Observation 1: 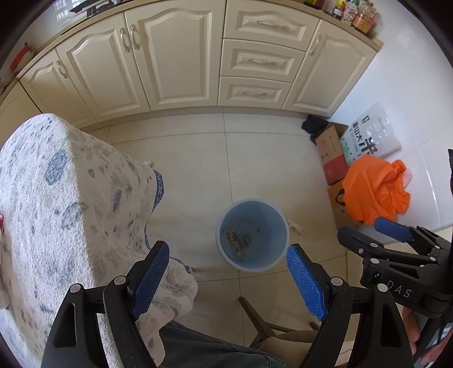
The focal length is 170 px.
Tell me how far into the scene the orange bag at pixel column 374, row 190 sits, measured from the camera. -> Looks like 0.524 m.
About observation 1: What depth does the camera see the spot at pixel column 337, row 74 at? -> It's about 0.641 m away.
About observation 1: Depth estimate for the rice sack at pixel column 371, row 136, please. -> It's roughly 0.581 m from the lens.
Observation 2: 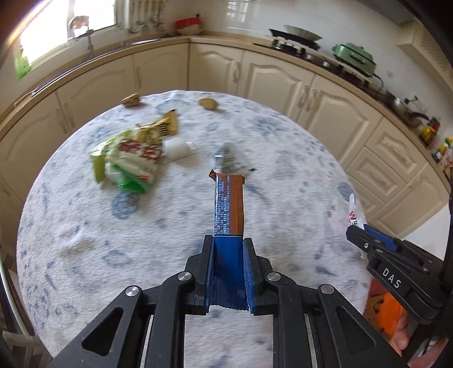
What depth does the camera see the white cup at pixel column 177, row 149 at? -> 0.226 m, roughly.
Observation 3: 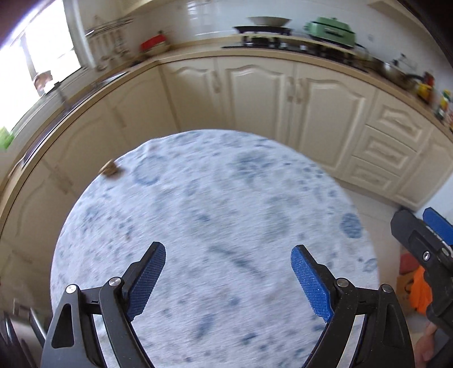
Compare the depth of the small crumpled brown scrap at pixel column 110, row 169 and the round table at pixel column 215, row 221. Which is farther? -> The more distant is the small crumpled brown scrap.
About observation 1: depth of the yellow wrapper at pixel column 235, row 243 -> The camera is 0.732 m from the yellow wrapper at pixel column 235, row 243.
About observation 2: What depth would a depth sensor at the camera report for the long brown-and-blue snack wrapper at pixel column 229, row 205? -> 0.122 m.
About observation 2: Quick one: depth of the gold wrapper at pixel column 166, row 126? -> Maybe 0.230 m.
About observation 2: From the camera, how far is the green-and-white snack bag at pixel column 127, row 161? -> Estimated at 0.180 m.
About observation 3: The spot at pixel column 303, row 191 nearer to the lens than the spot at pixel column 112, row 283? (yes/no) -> No.
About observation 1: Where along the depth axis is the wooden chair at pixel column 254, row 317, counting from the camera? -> About 0.483 m from the camera.
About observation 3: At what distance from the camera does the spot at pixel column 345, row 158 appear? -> 0.884 m or so.
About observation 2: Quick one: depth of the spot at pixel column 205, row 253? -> The camera is 0.091 m from the spot at pixel column 205, row 253.
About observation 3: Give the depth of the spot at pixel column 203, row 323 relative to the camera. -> The camera is 0.158 m from the spot at pixel column 203, row 323.
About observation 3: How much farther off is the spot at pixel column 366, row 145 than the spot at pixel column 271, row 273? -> That's about 0.541 m.
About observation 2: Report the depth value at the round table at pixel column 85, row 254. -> Maybe 0.140 m.
